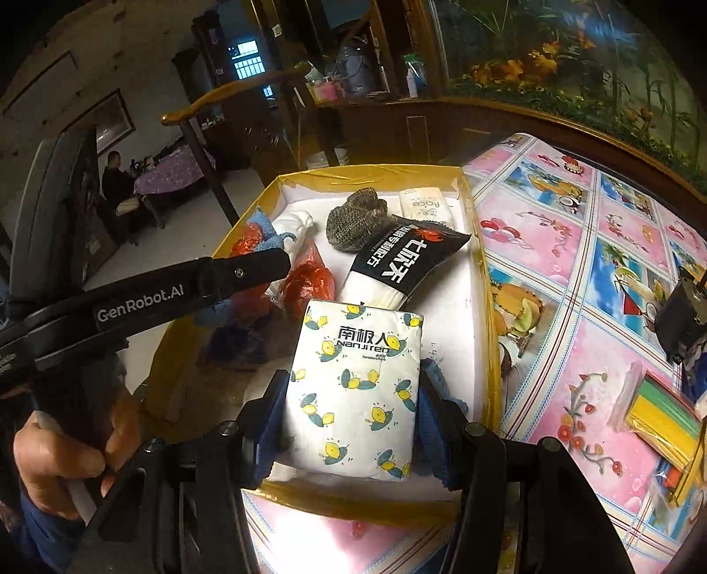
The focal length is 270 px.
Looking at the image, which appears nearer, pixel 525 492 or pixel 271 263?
pixel 525 492

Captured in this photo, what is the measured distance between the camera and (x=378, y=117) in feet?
3.977

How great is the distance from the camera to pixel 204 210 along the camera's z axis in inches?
104.72

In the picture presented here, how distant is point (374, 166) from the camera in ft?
0.949

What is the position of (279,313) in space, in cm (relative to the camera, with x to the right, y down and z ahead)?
(-4.8, 0.6, 18.2)

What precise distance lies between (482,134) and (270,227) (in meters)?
1.344

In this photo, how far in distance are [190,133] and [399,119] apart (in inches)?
42.51

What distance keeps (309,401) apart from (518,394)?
14.0 cm

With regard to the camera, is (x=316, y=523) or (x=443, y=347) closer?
(x=316, y=523)

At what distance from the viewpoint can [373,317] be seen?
0.383 feet

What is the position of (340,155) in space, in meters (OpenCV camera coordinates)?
(-0.066, -1.050, 1.703)

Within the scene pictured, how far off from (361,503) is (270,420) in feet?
0.238

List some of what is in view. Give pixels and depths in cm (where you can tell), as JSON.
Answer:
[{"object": "dark cylinder", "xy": [683, 318]}, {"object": "black-and-white packet", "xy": [407, 265], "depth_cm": 17.9}]

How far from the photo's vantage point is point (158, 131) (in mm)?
2926

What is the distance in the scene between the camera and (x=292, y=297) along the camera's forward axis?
0.602 feet

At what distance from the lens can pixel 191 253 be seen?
2.062 metres

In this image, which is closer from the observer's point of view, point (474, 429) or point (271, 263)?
point (474, 429)

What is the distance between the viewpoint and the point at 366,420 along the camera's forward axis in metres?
0.096
